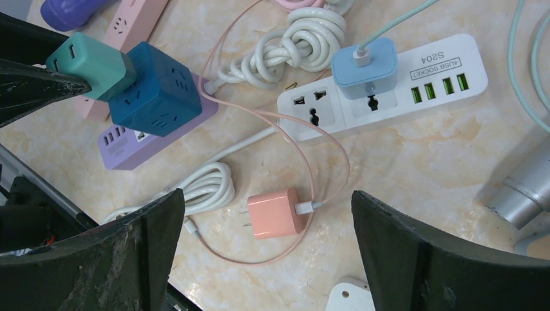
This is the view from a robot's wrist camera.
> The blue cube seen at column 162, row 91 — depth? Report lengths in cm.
~23.6 cm.
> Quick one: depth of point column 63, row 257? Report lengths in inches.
~2.5 in.
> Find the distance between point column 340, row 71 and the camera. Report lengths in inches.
~7.7 in.
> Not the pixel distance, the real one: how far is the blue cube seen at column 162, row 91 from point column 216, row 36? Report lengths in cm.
~12.6 cm.
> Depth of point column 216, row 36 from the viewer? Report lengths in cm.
~32.6 cm.
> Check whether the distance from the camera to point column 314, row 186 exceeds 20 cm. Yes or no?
Yes.
